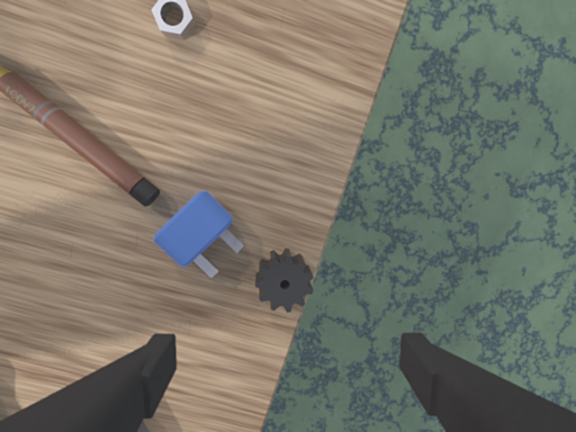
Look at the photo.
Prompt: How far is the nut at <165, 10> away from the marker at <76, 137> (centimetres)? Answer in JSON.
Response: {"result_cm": 8.7}

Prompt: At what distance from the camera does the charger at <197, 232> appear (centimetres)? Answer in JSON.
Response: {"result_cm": 19.4}

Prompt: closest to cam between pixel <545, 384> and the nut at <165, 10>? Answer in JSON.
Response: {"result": "nut at <165, 10>"}

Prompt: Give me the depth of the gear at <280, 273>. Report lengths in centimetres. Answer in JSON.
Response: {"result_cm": 20.7}

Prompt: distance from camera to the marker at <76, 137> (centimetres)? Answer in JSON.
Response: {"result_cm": 19.4}

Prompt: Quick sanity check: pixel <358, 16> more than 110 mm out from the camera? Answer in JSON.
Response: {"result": true}

